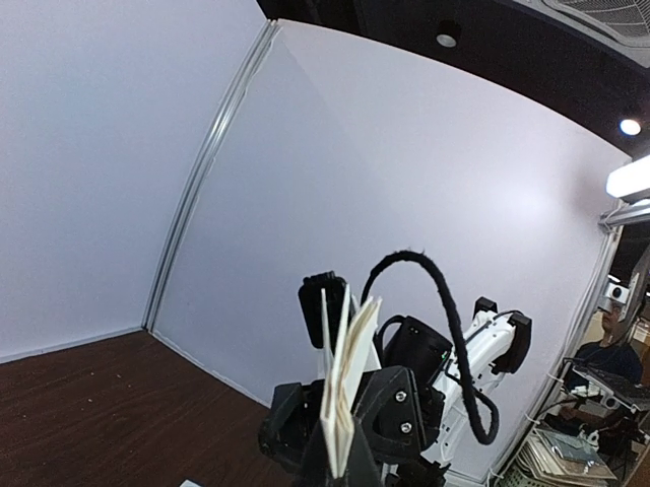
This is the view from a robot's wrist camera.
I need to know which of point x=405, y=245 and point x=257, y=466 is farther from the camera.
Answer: point x=405, y=245
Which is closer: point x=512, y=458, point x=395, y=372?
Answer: point x=395, y=372
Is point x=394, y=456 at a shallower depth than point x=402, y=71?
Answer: yes
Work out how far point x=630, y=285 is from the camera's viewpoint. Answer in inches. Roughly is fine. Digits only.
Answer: 23
